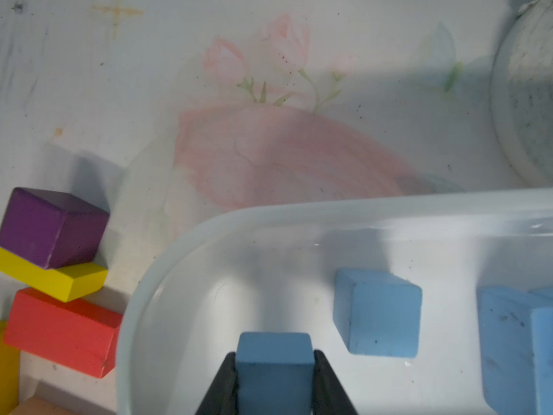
The gripper needs to line up with the long blue brick at <522, 388>; what side-to-side move does that take?
It's 11.0 cm right.
What is the full left/right, up/down, forward/back move of the jaws toward the white tray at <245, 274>?
The fingertips need to go 1.6 cm left, 0.6 cm up and 4.0 cm forward.
up/down in my cam frame to face the long blue brick at <522, 388>
Needs to go down.
